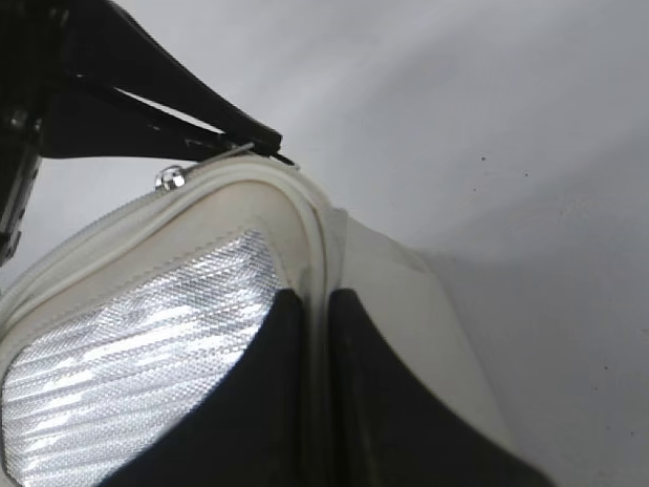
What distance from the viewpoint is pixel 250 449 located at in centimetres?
6.4

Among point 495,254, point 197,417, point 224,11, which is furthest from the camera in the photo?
point 224,11

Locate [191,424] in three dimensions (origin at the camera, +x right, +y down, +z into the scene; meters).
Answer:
(-0.018, 0.024, 0.071)

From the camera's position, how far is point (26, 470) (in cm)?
16.7

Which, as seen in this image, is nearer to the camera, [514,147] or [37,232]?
[514,147]

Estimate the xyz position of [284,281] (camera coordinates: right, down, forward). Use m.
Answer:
(-0.010, 0.009, 0.124)

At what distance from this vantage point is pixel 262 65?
0.28 metres

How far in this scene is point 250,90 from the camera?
0.939 ft

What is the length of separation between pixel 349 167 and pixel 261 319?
136 mm

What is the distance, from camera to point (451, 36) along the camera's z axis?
232 millimetres

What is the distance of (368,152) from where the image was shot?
0.805 feet

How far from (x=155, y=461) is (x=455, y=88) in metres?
0.21

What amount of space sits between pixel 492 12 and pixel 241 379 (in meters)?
0.20

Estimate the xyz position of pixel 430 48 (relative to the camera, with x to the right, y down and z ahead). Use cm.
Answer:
(4.9, -9.0, 23.6)

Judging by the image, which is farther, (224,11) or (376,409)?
(224,11)

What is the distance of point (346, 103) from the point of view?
0.839 ft

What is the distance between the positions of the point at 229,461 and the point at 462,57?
0.694 feet

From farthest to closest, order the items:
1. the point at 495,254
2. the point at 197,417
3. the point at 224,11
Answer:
the point at 224,11 > the point at 495,254 > the point at 197,417

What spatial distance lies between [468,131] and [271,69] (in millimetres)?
119

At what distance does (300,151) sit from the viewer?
0.867 ft

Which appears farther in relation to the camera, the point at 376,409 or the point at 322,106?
the point at 322,106

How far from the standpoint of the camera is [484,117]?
22.0cm

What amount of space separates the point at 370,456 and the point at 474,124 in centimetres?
18.6
